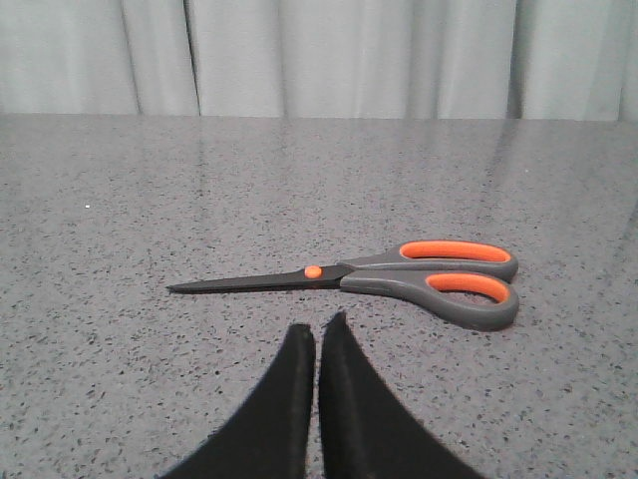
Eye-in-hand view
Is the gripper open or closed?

The gripper looks closed, with its two dark fingers together.

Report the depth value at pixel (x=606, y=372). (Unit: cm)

22.5

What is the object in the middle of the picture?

A pair of scissors

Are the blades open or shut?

Shut

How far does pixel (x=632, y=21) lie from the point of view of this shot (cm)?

61.2

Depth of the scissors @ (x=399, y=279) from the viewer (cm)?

27.2

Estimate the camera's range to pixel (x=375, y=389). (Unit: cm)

8.5

